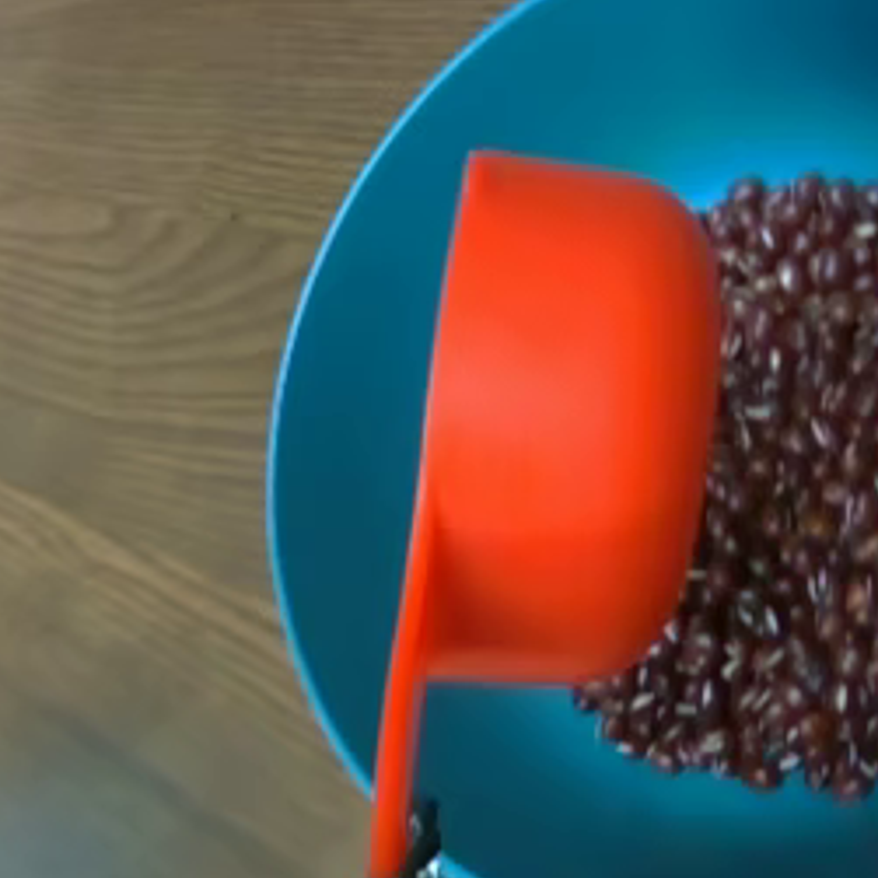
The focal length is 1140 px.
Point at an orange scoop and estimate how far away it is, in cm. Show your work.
Position in the image: (578, 334)
Edge pixels: (414, 515), (688, 554)
Size in pixels = √((688 - 414)² + (554 - 515)²) = 277 px
Physical size ≈ 3.1 cm
Depth = focal length × physical size / size in pixels = 1140 × 3.1 / 277 = 12.8 cm
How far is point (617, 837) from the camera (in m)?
0.21
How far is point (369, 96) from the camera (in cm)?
37.2
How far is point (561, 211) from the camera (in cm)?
12.3
